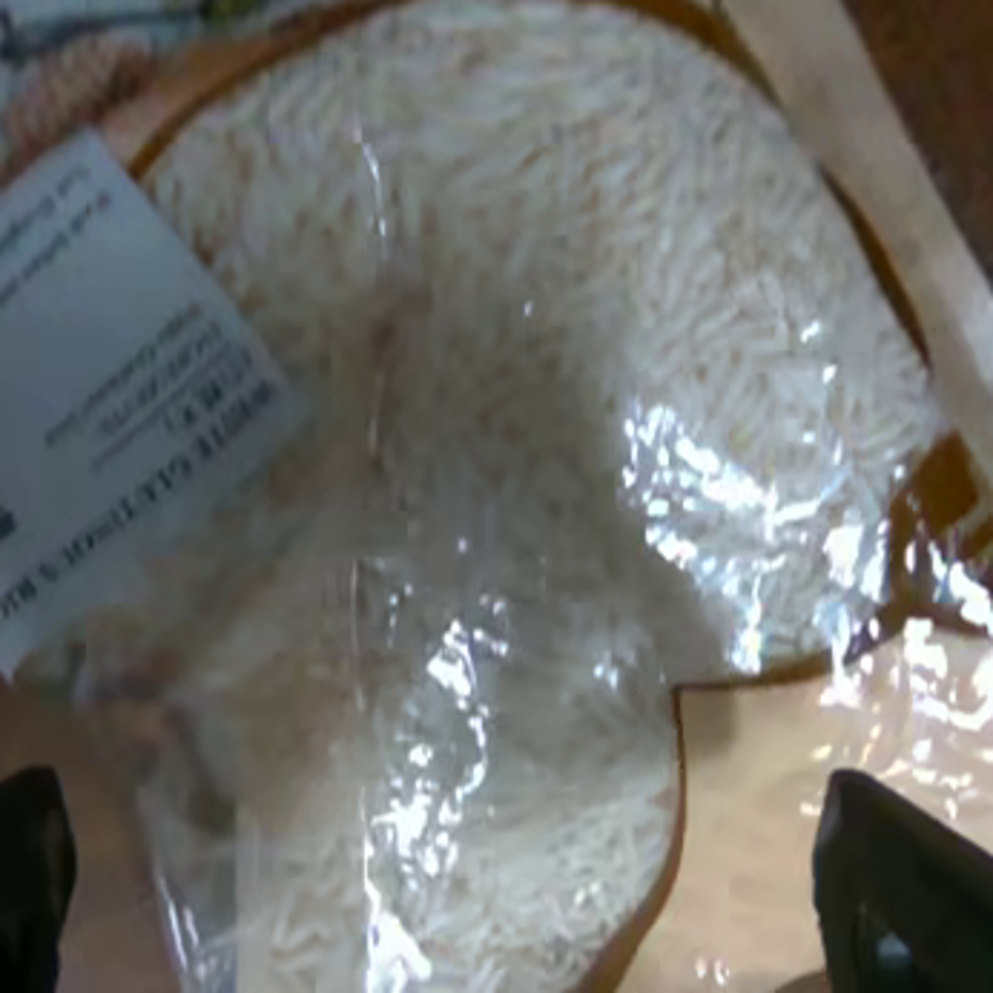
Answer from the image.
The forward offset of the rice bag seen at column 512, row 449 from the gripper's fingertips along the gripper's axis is 0.018 m.
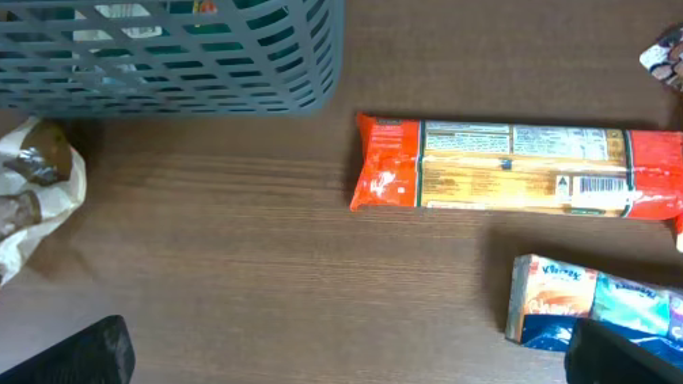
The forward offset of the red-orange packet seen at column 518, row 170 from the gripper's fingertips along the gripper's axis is 0.288 m.
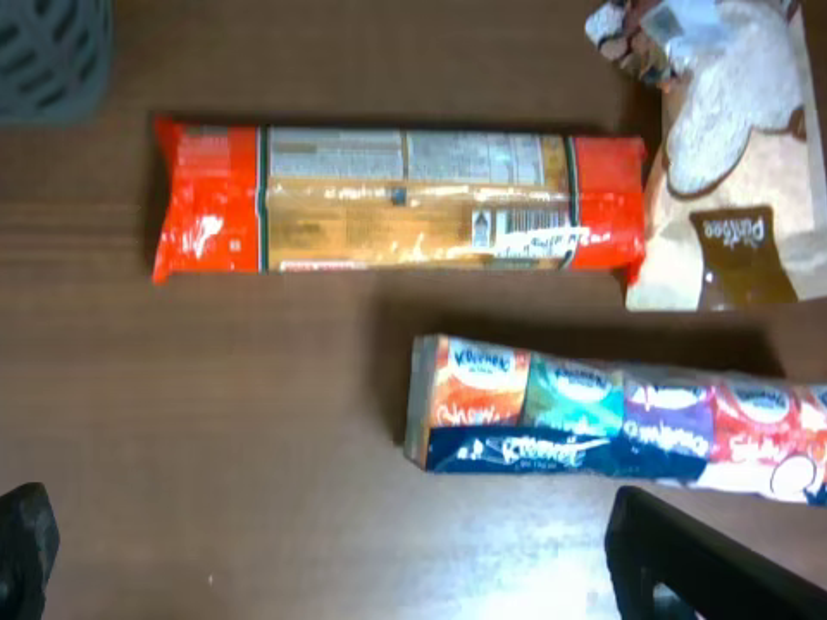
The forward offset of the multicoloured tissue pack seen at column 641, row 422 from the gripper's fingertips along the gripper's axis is 0.173 m.
